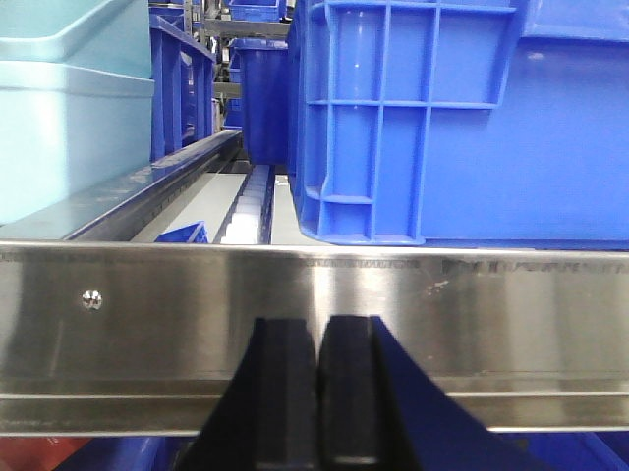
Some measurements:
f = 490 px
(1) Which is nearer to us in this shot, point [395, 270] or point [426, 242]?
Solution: Point [395, 270].
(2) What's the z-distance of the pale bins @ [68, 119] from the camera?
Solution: 29.9 cm.
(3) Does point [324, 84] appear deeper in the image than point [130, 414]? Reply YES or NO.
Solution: YES.
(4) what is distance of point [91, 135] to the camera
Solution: 33.7 cm.
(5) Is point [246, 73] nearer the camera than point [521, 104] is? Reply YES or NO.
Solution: NO.
